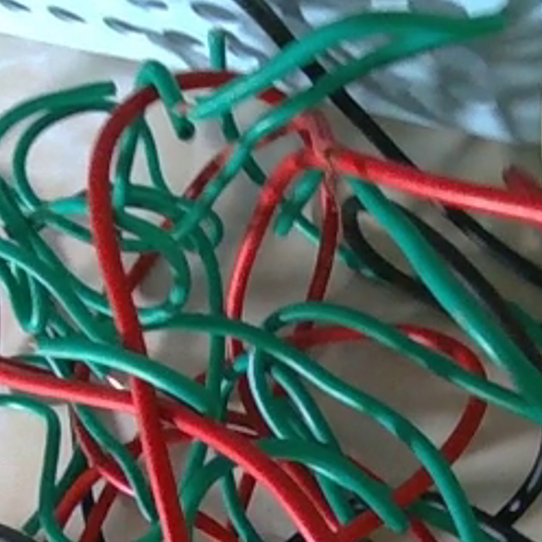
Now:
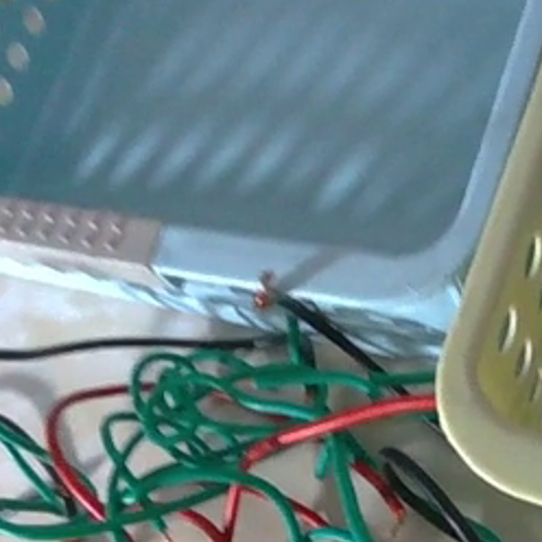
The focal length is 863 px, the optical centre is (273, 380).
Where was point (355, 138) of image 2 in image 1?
out of view
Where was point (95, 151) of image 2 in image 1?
out of view
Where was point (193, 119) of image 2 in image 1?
out of view
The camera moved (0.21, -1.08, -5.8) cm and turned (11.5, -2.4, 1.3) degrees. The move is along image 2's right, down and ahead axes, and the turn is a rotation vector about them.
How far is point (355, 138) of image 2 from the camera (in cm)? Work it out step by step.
In image 1: out of view, so can't triangulate
Depth ≈ 26.3 cm
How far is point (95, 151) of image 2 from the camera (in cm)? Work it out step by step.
In image 1: out of view, so can't triangulate
Depth ≈ 30.3 cm
